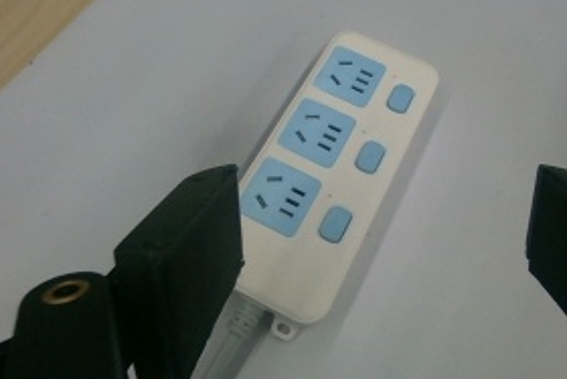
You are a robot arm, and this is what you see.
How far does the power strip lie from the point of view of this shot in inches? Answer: The distance between the lens and the power strip is 9.2 inches.
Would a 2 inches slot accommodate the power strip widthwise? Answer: Nope
